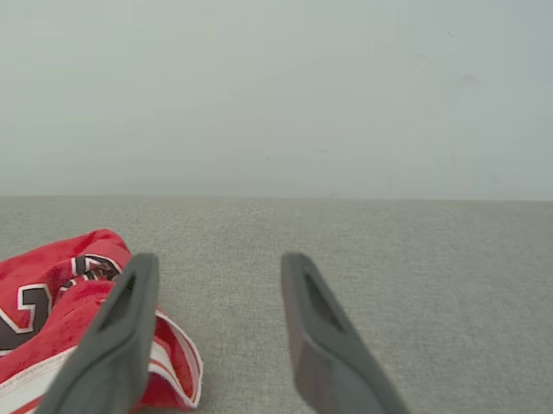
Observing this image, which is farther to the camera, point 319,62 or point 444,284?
point 319,62

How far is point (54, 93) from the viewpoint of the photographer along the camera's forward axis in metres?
0.62

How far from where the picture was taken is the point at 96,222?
432 millimetres

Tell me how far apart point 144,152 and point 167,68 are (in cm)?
12.5

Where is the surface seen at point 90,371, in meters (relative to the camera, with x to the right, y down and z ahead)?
(-0.032, 0.029, 0.076)

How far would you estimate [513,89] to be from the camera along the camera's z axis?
58.3 cm

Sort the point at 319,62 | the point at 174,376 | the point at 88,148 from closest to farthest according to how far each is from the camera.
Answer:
the point at 174,376, the point at 319,62, the point at 88,148

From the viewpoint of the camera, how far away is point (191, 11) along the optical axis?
1.841 feet

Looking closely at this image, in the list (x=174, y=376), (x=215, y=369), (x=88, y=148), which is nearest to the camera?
(x=174, y=376)

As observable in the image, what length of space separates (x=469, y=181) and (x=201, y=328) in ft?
1.53

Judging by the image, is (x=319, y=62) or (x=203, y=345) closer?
(x=203, y=345)

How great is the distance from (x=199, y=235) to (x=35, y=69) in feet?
1.27

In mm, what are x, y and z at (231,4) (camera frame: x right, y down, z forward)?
(-54, -236, 555)

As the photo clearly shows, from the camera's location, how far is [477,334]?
0.30 meters

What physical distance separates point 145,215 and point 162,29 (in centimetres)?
25.8

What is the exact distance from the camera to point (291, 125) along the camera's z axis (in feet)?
2.04

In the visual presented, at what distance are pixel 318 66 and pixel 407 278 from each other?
32.3cm

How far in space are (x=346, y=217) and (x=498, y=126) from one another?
0.936ft

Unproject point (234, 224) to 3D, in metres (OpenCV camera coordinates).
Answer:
(-0.039, 0.016, 0.424)

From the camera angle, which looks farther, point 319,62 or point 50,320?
point 319,62

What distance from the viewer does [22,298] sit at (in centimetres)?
25.0

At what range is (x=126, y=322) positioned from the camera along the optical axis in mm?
88

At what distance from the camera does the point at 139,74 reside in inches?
23.67
